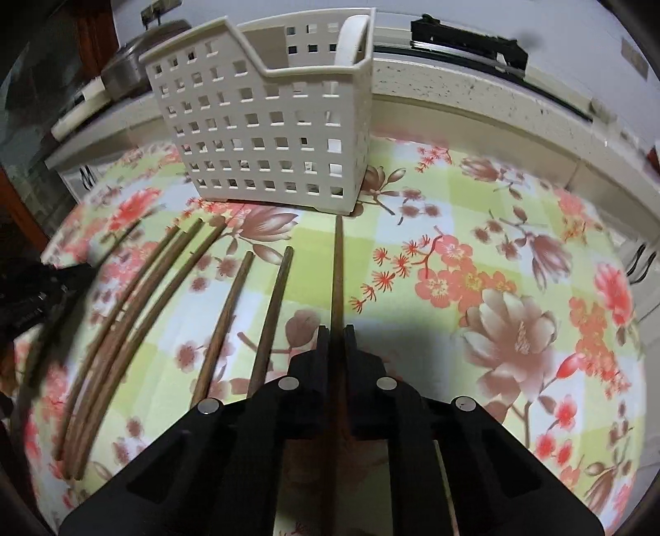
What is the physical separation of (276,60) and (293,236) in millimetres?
137

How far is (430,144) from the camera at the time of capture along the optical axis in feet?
0.806

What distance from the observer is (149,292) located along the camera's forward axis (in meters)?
0.152

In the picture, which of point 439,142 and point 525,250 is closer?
point 525,250

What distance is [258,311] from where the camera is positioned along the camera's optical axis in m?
0.144

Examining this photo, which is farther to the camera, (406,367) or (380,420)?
(406,367)

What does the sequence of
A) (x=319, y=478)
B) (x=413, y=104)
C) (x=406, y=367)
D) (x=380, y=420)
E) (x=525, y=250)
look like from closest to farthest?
(x=380, y=420), (x=319, y=478), (x=406, y=367), (x=525, y=250), (x=413, y=104)

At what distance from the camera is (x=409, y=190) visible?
0.199m

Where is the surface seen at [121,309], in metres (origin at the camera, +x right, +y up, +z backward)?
(-0.164, -0.029, -0.147)

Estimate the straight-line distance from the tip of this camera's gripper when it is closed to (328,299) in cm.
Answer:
2.7

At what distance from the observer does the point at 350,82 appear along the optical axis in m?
0.099

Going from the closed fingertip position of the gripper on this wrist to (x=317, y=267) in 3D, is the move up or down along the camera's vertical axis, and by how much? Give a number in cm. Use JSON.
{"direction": "up", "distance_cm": 4.0}

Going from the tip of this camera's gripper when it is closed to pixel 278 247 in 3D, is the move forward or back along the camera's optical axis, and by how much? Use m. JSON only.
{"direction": "forward", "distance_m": 0.041}

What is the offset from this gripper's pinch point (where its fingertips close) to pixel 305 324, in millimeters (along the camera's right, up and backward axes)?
(-15, 8, -8)

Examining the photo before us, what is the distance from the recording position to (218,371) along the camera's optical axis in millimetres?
123

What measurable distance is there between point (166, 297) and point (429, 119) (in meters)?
0.292

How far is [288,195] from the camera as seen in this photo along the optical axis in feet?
0.586

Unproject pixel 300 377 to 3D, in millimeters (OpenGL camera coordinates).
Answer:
(-11, -35, -81)

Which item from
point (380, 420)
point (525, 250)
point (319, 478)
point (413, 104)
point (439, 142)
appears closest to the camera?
point (380, 420)

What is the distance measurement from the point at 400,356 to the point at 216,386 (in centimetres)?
10.0

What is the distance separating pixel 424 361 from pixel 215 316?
12.3 centimetres

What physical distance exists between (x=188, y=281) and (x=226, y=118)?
11.4 cm

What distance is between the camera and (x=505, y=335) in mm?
124

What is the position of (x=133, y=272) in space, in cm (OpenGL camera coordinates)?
(-16.8, 0.1, -16.7)

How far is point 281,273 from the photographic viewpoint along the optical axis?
0.156m

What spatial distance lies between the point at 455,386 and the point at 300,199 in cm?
15.8

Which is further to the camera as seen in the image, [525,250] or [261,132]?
[525,250]
